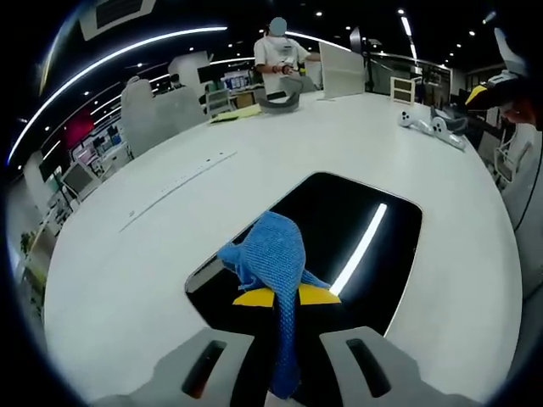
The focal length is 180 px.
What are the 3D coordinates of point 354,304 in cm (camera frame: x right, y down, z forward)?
(5.4, 7.2, 11.1)

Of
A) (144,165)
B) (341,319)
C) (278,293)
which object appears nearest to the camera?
(341,319)

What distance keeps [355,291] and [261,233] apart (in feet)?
0.281

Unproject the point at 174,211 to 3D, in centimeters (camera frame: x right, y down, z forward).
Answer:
(-16.4, 0.6, 23.9)

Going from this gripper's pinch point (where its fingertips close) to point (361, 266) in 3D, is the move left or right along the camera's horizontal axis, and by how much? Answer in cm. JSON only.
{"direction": "right", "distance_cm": 6.9}

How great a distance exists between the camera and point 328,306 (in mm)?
77

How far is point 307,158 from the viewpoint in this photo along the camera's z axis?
0.975ft

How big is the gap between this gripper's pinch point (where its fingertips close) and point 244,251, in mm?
31

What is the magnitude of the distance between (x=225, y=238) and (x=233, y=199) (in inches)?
2.68

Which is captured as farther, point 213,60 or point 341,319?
point 213,60

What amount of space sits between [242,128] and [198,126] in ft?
1.279

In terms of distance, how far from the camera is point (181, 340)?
101mm

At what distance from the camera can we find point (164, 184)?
12.53 inches

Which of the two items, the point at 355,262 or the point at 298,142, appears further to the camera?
the point at 298,142

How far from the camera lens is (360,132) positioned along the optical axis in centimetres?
38.2

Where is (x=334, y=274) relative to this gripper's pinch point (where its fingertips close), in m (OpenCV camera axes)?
(0.046, 0.004, 0.010)

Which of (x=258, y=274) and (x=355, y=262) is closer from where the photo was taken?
(x=258, y=274)

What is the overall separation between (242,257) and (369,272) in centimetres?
10.4

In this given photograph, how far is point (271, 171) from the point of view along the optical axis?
28.0cm

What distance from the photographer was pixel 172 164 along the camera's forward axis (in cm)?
40.3

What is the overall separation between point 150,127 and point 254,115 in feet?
1.779

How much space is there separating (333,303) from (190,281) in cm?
12.9

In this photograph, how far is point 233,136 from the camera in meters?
0.482

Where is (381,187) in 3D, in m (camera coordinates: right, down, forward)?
(0.135, -0.027, 0.215)

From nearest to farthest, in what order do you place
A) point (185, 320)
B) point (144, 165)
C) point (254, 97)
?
point (185, 320)
point (144, 165)
point (254, 97)

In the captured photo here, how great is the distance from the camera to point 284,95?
4.061 ft

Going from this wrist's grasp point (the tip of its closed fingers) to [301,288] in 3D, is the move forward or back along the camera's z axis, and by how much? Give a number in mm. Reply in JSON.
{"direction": "back", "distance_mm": 27}
